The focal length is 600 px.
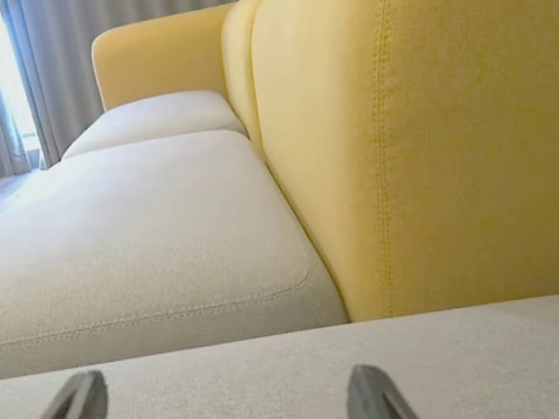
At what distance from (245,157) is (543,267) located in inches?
29.62

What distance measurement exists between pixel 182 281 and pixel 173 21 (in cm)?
244.8

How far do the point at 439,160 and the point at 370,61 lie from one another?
0.341 ft

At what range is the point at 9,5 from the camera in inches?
139.75

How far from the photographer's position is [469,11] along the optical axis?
1.769 feet

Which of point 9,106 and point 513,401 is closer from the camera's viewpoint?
point 513,401

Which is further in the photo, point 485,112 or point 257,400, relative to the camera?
point 485,112

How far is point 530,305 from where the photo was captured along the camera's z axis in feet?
1.577

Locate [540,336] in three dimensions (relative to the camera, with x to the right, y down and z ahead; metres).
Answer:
(0.174, 0.085, 0.409)

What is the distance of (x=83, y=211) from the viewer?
37.35 inches

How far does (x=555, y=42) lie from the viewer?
1.800ft

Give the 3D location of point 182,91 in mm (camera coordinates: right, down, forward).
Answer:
(-450, -522, 2865)

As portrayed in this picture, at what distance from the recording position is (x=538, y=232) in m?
0.592

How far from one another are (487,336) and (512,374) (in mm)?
58

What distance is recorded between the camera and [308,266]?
0.708m

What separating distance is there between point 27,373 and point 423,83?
0.478 m

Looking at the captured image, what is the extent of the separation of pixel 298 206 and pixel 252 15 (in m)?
0.853

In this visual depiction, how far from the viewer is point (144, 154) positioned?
140.2cm

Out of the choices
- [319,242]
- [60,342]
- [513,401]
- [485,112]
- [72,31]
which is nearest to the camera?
[513,401]

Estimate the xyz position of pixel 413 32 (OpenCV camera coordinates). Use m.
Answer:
(0.107, -0.141, 0.545)

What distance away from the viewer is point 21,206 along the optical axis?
1.096 meters

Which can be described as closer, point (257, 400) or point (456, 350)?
point (257, 400)

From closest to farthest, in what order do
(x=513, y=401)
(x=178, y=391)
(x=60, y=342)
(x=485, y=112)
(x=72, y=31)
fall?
(x=513, y=401), (x=178, y=391), (x=485, y=112), (x=60, y=342), (x=72, y=31)
